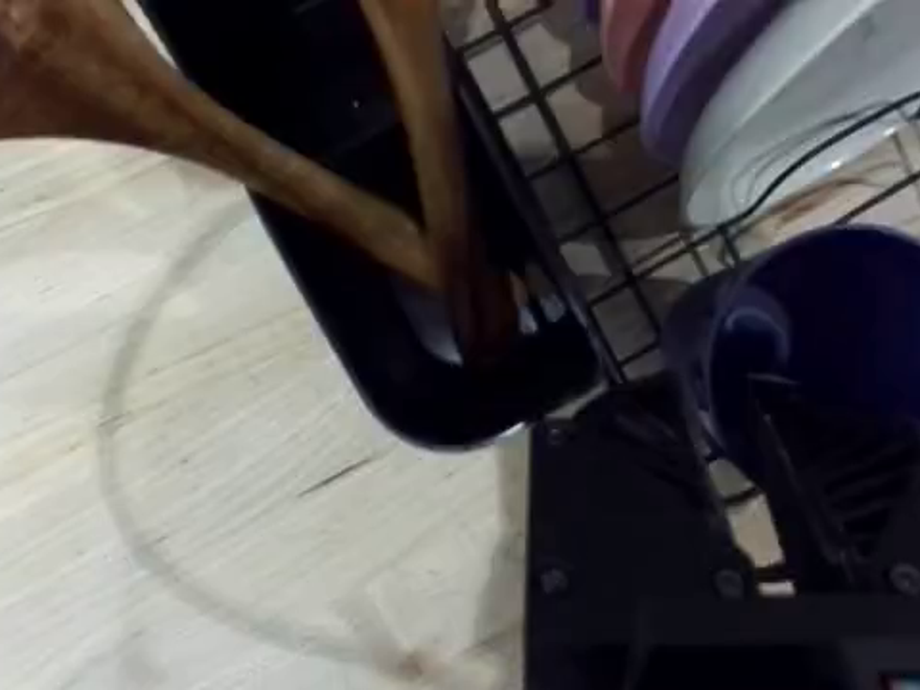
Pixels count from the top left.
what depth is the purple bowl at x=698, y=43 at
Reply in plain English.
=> From where the picture was taken, the purple bowl at x=698, y=43 is about 17.8 cm away.
